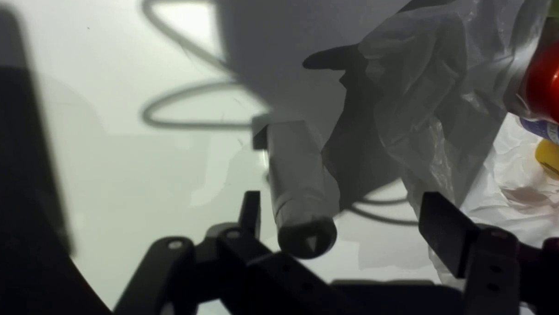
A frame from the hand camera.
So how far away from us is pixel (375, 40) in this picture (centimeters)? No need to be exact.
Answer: 20 centimeters.
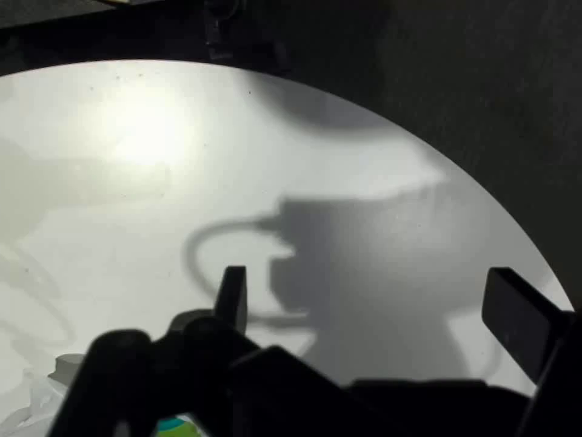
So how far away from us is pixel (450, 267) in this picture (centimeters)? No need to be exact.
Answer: 46 centimeters.
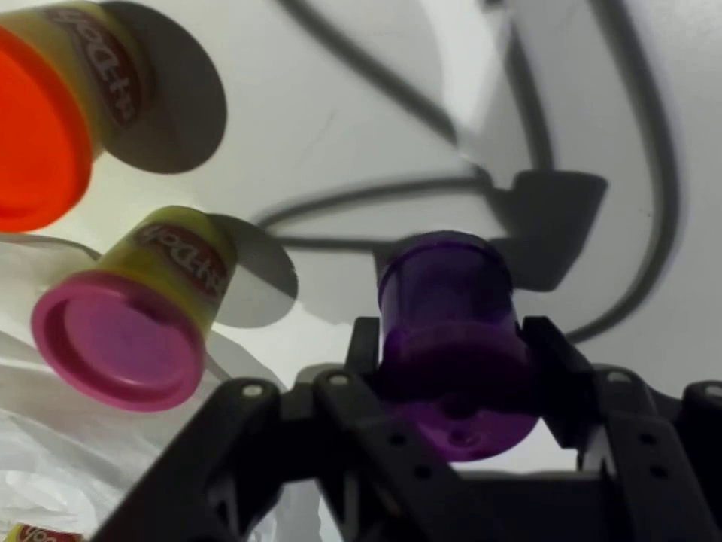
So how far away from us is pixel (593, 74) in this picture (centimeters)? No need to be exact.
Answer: 15 centimeters.
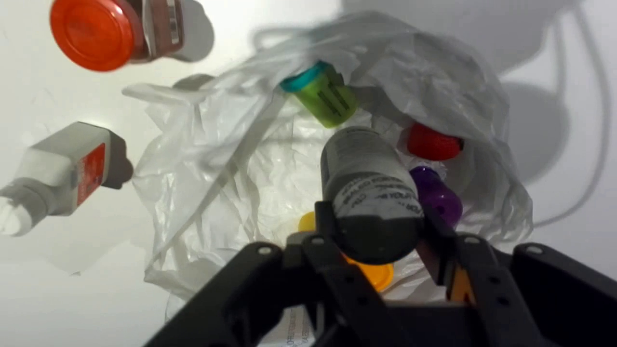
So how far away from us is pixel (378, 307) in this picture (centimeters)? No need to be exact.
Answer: 9 centimeters.
